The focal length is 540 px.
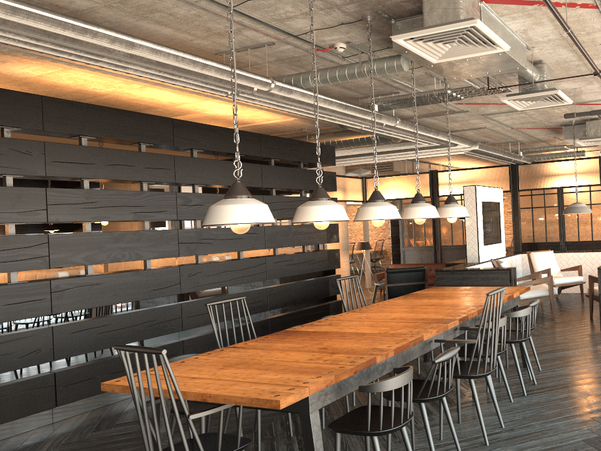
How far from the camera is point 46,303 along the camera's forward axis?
5.40 metres

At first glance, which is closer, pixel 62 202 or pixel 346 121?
pixel 62 202

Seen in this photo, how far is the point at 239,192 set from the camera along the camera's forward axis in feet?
10.1

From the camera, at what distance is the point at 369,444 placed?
3186 millimetres

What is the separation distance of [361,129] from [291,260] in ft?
6.48

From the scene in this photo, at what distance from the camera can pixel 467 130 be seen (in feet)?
29.7

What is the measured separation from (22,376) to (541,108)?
6.39 m

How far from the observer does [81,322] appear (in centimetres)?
560

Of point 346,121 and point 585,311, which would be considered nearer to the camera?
point 346,121

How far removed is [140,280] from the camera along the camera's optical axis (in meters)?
6.03

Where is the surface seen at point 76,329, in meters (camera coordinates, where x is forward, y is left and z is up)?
(5.57, 1.82, -0.90)

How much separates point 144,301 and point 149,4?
2989 millimetres

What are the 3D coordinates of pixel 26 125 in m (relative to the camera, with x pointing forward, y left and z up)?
(5.35, 2.11, 0.81)

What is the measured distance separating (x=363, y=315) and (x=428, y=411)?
0.94 metres

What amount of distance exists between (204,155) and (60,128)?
349 centimetres

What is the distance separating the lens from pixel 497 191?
9355mm

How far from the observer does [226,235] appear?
684 cm

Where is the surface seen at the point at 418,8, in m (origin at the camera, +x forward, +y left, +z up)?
(3.94, -0.83, 1.60)

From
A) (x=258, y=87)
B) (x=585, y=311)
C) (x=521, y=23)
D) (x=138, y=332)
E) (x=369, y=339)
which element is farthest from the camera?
(x=585, y=311)

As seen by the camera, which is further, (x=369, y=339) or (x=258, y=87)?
(x=258, y=87)

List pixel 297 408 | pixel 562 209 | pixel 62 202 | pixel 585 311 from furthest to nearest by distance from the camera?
pixel 562 209, pixel 585 311, pixel 62 202, pixel 297 408

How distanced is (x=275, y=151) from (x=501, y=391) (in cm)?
434

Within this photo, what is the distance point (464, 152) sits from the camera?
9.15 metres
